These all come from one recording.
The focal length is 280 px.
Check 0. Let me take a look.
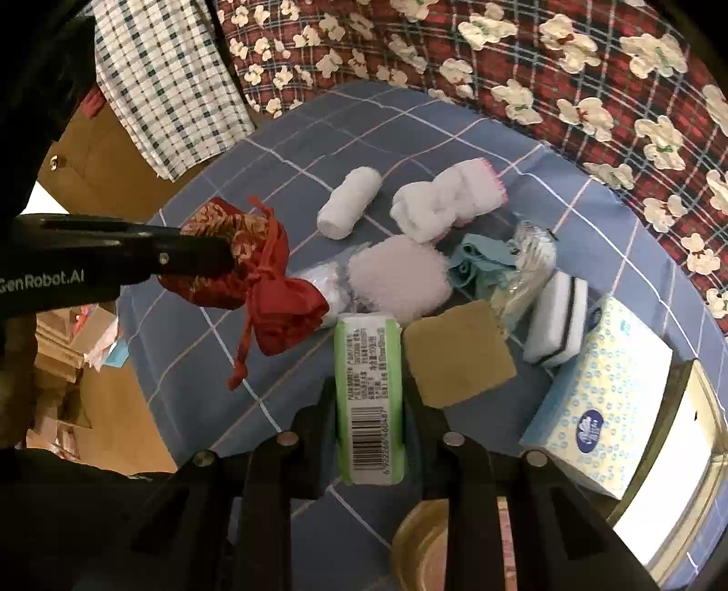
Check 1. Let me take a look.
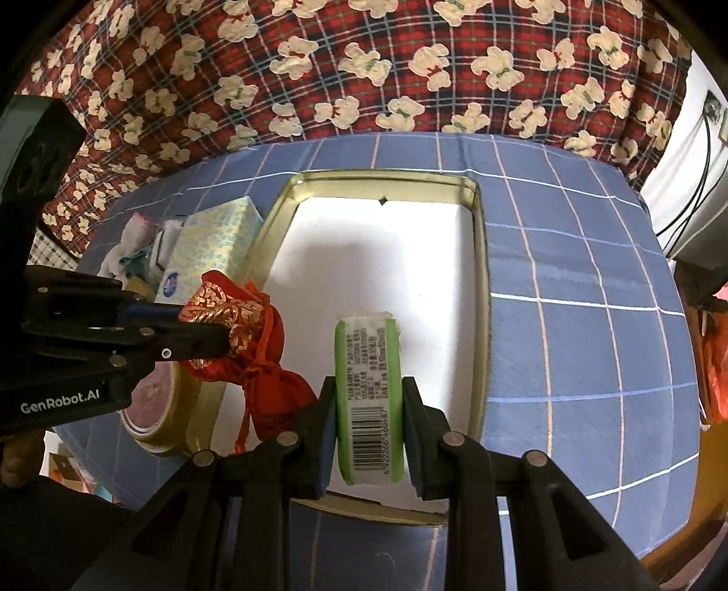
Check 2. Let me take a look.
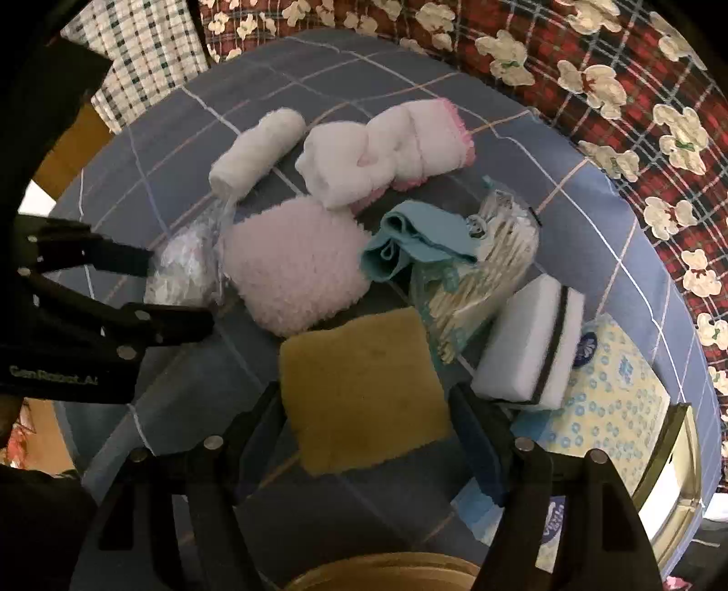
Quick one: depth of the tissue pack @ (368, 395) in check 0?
10.1 cm

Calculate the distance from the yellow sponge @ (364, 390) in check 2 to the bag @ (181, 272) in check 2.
11.2 cm

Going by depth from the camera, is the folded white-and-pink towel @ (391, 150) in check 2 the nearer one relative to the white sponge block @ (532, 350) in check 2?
No

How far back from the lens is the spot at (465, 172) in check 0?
20.5 cm

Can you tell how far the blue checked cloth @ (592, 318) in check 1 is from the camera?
21.0 cm

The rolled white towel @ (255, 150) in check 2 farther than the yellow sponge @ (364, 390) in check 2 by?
5.1 cm

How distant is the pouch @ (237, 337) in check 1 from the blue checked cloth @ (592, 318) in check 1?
29.8 cm

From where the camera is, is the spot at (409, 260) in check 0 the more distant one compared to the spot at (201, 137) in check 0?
No

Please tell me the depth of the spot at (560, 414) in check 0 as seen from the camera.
13.6 cm

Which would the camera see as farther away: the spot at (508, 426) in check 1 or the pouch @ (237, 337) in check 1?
The spot at (508, 426) in check 1

